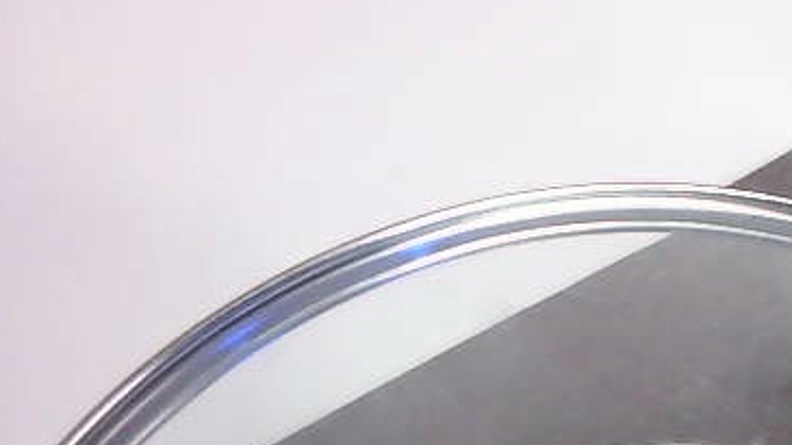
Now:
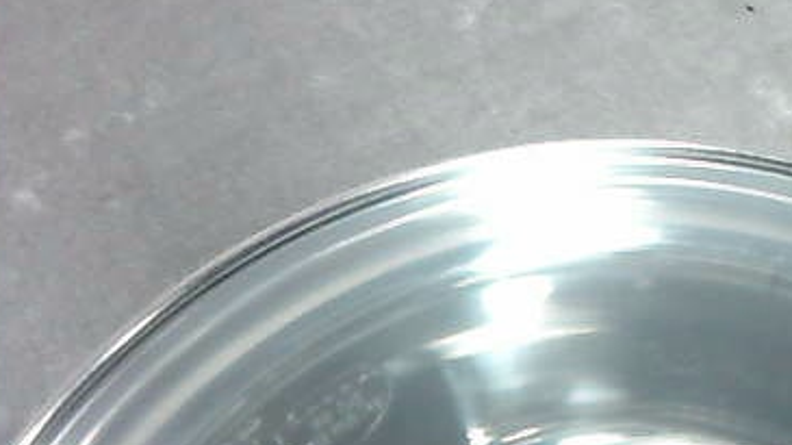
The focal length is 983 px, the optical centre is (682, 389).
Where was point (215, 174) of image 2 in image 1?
out of view
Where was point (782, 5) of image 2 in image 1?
out of view
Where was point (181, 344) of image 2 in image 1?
out of view
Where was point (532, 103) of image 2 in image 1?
out of view
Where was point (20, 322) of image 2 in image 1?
out of view
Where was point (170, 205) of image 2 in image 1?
out of view
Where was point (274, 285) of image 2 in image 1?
out of view
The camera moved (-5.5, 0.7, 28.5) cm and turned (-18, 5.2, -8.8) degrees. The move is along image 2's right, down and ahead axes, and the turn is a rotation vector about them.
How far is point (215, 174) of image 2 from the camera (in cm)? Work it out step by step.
Match in image 1: out of view, so can't triangulate
Estimated depth ≈ 37.7 cm
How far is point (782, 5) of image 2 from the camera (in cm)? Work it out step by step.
Match in image 1: out of view, so can't triangulate
Estimated depth ≈ 44.8 cm
